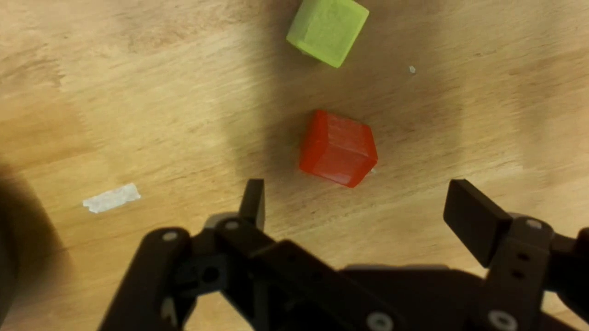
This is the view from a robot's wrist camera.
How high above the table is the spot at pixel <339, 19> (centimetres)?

3 cm

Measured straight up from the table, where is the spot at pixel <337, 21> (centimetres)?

3 cm

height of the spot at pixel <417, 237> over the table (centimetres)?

0 cm

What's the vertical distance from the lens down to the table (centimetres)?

22 cm

